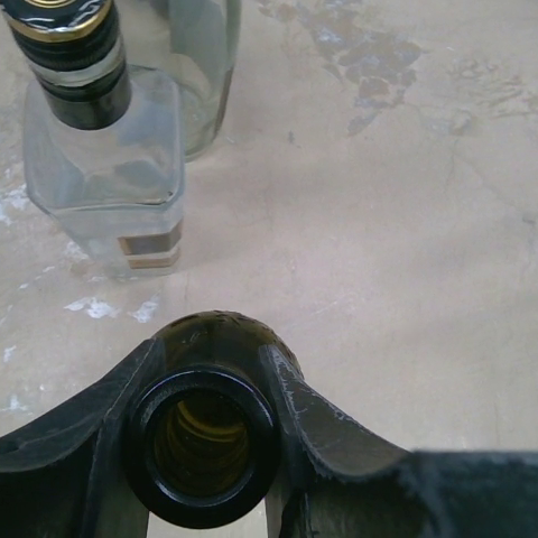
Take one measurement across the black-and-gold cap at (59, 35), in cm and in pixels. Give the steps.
True size ≈ 2.6 cm
Opposite edges: (14, 35), (118, 35)
Apparent size = 118 - 14 = 104 px
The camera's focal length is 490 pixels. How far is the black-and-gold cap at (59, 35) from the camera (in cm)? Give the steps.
Distance from the camera = focal length · true size / apparent size = 490 · 2.6 / 104 = 12.2 cm
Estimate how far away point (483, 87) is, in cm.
45.3
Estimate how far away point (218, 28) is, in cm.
26.7
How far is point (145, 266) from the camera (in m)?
0.338
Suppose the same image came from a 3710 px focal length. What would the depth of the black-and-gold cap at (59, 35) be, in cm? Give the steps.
Distance from the camera = focal length · true size / apparent size = 3710 · 2.6 / 104 = 92.8 cm
